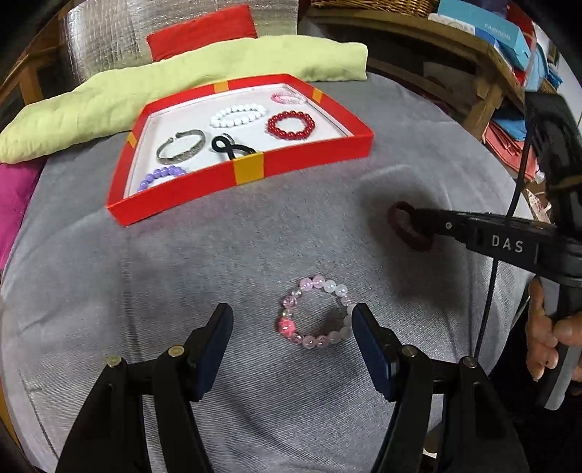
* **depth to point (290, 280):** 14.3 cm
* **lens-to-point (411, 315) distance:** 13.1 cm
* **range to point (450, 356):** 11.8 cm
* **direct distance point (450, 332)–point (245, 400):** 14.8 cm
* **range to point (245, 400):** 10.6 cm
* **distance between point (108, 336) and point (450, 356):** 25.0 cm
